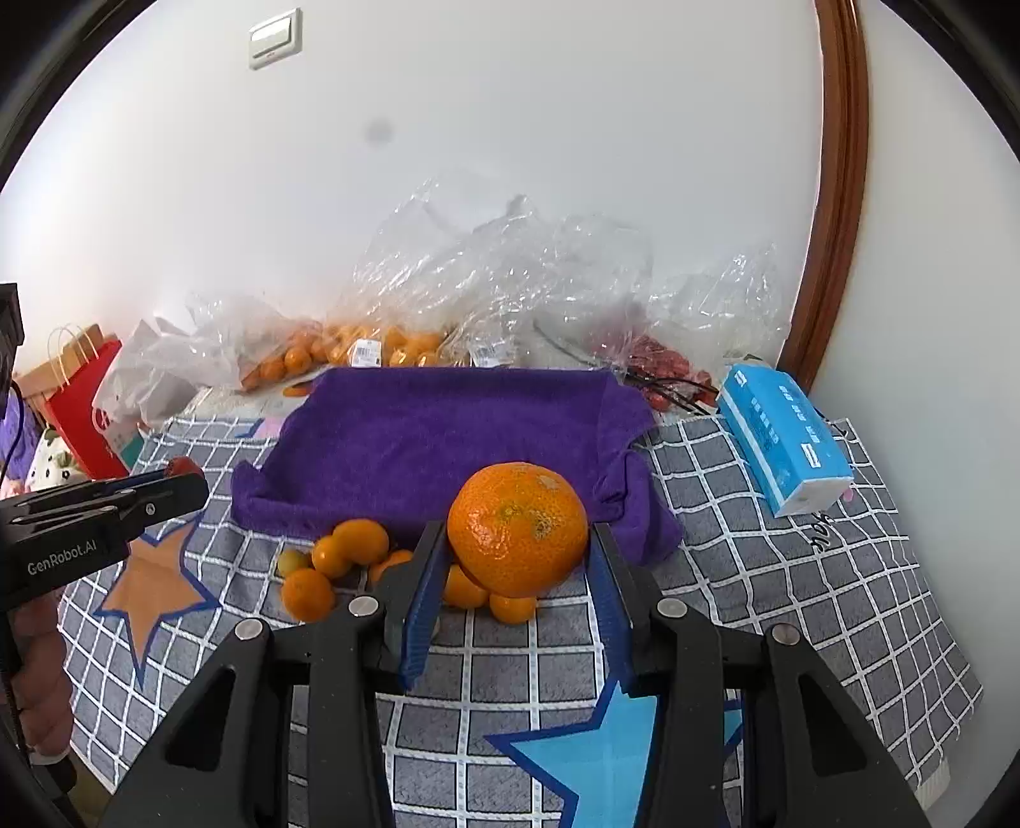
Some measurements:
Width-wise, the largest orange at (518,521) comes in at 3.9 cm.
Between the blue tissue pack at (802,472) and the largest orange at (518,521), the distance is 28.5 cm.
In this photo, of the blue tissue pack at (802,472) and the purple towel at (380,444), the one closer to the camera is the blue tissue pack.
